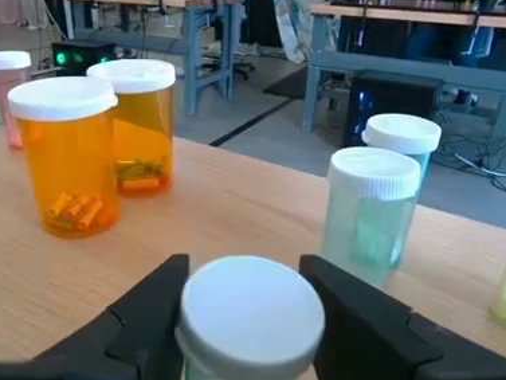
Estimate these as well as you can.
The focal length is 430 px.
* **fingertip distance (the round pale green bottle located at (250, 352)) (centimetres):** 3
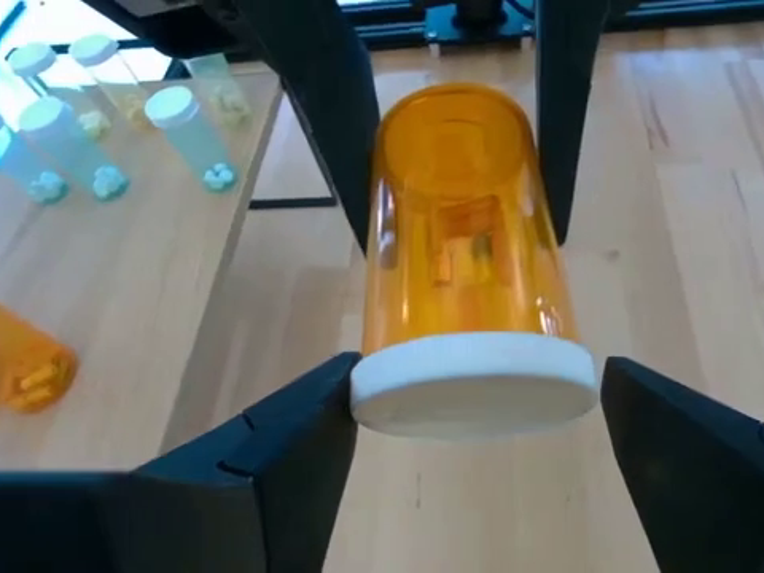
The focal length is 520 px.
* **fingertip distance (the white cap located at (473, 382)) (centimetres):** 3
